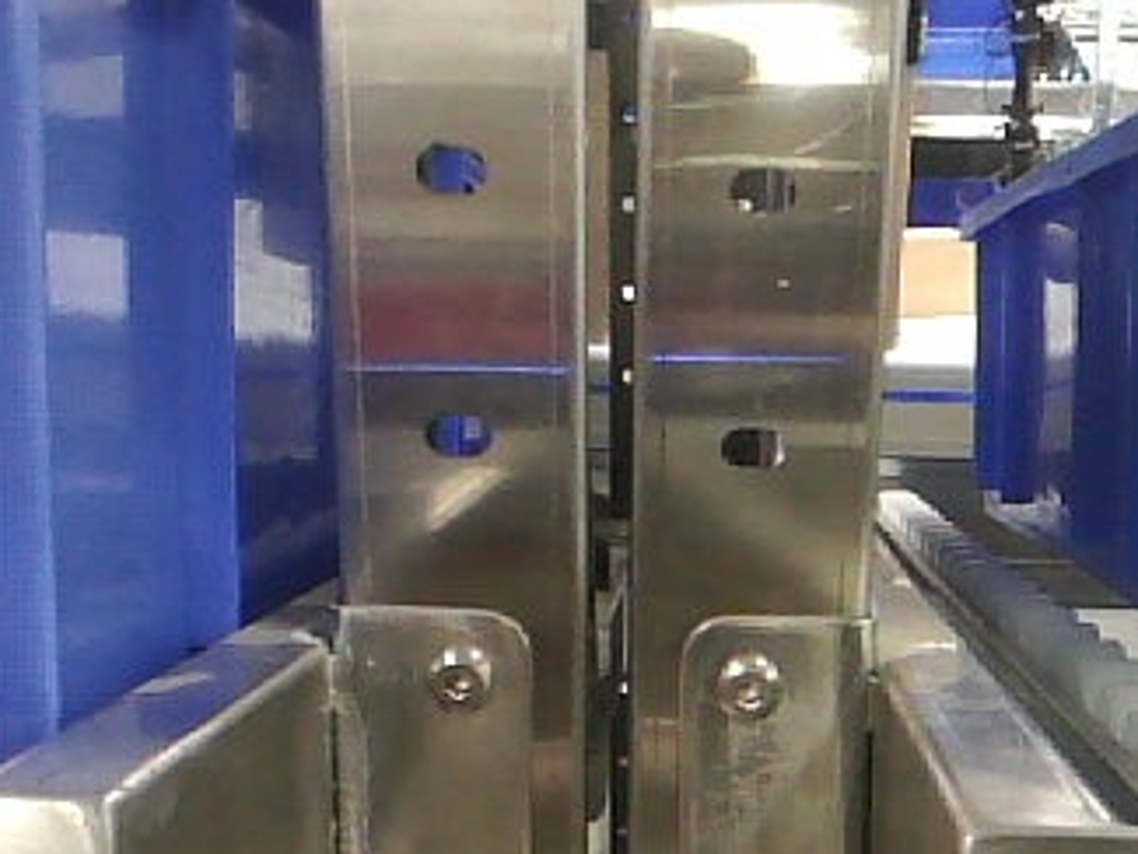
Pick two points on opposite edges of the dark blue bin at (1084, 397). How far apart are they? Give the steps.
Actual size ≈ 15.6 cm
Opposite edges: (1077, 553), (1097, 137)
Size in the image = sqrt((1097 - 1077)^2 + (553 - 137)^2) = 416 px
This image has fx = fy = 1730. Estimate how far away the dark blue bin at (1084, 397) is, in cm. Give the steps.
Depth = focal length * actual size / size in the image = 1730 * 15.6 / 416 = 64.9 cm
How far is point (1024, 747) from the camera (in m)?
0.283
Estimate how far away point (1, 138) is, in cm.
26.0
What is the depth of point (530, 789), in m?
0.349
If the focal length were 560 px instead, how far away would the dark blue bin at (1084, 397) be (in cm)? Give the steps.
Depth = focal length * actual size / size in the image = 560 * 15.6 / 416 = 21.0 cm
